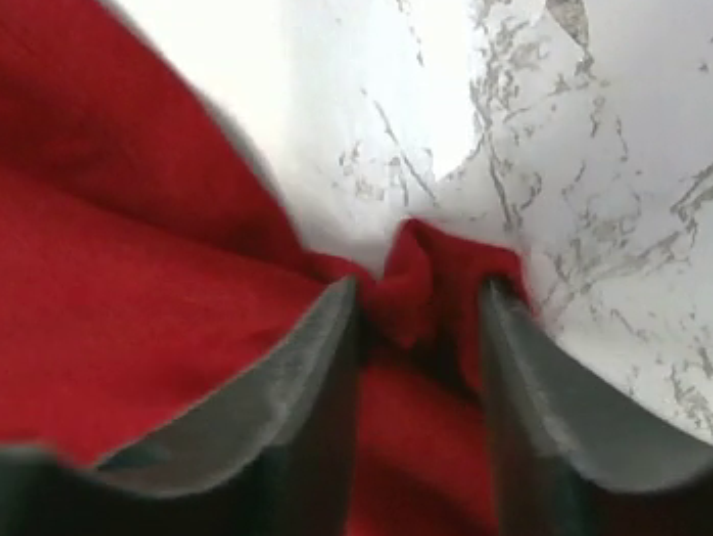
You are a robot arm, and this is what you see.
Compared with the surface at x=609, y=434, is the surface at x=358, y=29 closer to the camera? No
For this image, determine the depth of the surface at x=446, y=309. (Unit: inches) Its depth is about 6.0 inches.
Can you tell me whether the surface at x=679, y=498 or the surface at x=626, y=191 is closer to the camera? Should be the surface at x=679, y=498.
